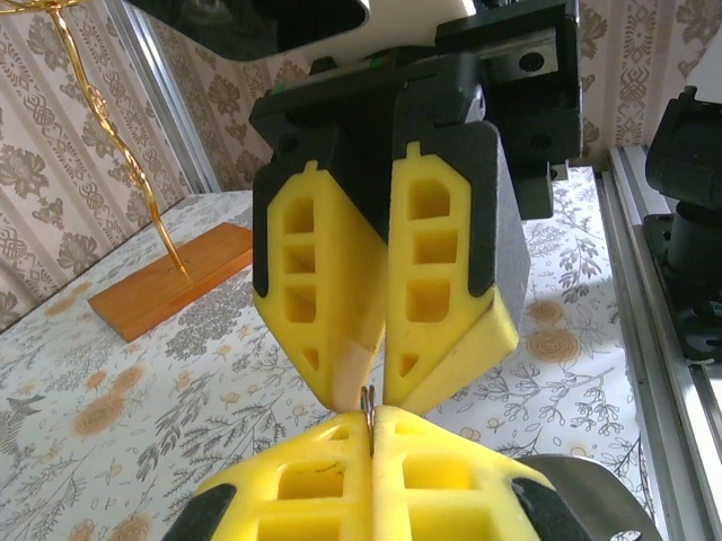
[request] From this vantage point, how far off is the spot at 142,38 (inches)?
[reply] 28.7
[request] Ranking the spot at 392,300 and the spot at 313,136 by distance from the camera, which comes out farther?
[reply] spot at 313,136
[request] Need to know the nearer one: the spot at 21,355 or the spot at 31,306.
[reply] spot at 21,355
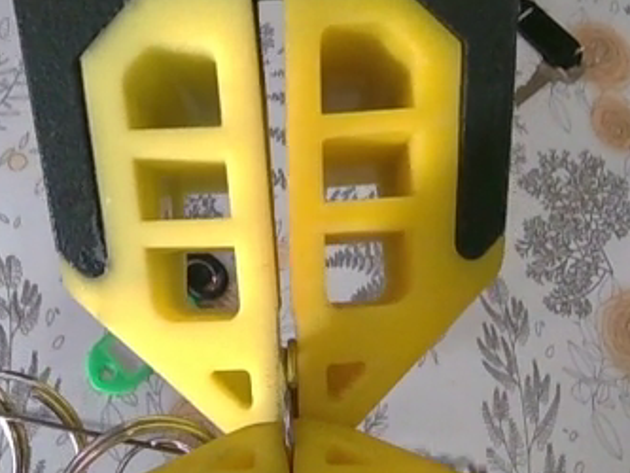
[request] From this vantage point, how far off is the spot at 428,65 (inches)?
[reply] 3.2
[request] Ranking the spot at 600,210 and the spot at 443,80 by distance from the camera, which comes out farther?
[reply] spot at 600,210
[request] Need to know the nearer one: the spot at 125,214 or the spot at 87,451.
[reply] spot at 125,214
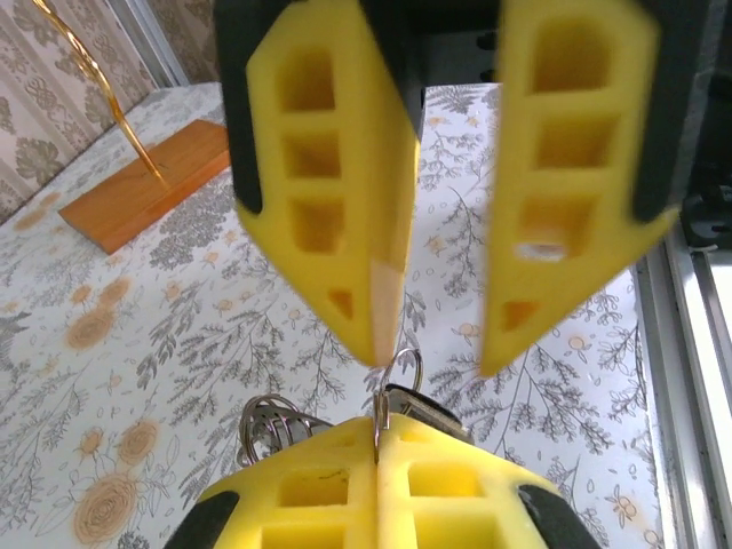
[request] From this vantage point, how far off is the spot at 645,138 (inches)?
[reply] 2.4
[request] Ranking the spot at 316,408 and the spot at 101,170 by distance from the camera, which comes out farther?
[reply] spot at 101,170
